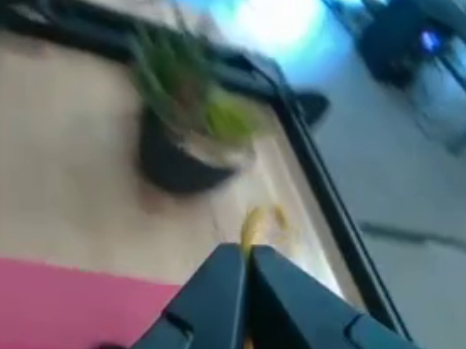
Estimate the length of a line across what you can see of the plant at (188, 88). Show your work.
Real size ≈ 5.5 cm
Endpoints: (155, 113), (211, 73)
Size in pixels = √((211 - 155)² + (113 - 73)²) = 69 px
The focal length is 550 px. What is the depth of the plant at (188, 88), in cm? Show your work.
Depth = focal length × real size / size in pixels = 550 × 5.5 / 69 = 43.8 cm
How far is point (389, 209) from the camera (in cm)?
242.9
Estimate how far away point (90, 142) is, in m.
0.47
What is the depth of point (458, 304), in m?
2.16
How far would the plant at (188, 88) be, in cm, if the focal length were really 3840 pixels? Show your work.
Depth = focal length × real size / size in pixels = 3840 × 5.5 / 69 = 306.1 cm
